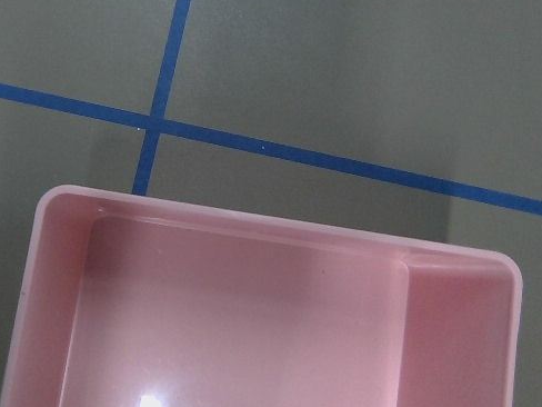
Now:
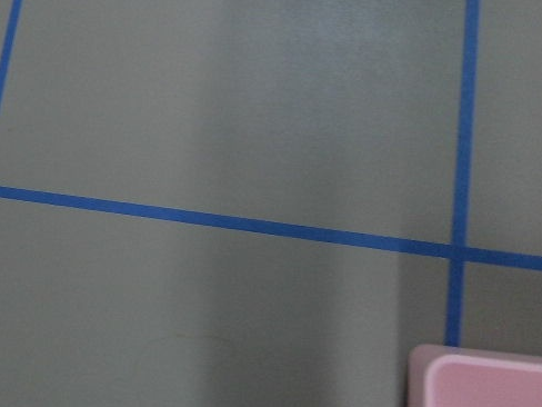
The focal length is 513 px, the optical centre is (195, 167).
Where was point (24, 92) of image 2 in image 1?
out of view
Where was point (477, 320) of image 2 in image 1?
[160, 190]
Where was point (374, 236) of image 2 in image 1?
[74, 100]
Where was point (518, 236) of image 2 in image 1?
[211, 111]
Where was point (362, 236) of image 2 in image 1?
[61, 99]
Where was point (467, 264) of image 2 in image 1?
[159, 134]
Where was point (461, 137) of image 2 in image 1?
[174, 8]
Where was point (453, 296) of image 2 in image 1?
[142, 165]
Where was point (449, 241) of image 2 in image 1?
[146, 111]
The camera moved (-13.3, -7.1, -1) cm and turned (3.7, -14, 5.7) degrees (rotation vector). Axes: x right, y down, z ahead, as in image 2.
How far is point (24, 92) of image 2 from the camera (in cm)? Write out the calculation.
Match in image 1: out of view, so can't triangulate
Depth by eye ≈ 47.7 cm
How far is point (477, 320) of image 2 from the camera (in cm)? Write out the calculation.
Match in image 1: (160, 190)
Lens distortion: small
With the camera's turn undone = (160, 190) rotated by (-3.7, 14, -5.7) degrees = (291, 221)
Disparity in x = 291 − 477 = -186 px
Pixels from centre = 291 − 195 = 96 px
Depth = (focal length × move right − pixels from centre × move ahead) ÷ disparity = (513 × (-13.3) − 96 × (-1)) ÷ (-186) = (-6822.9 − (-96)) ÷ (-186) = -6726.9 ÷ (-186) = 36.2 cm
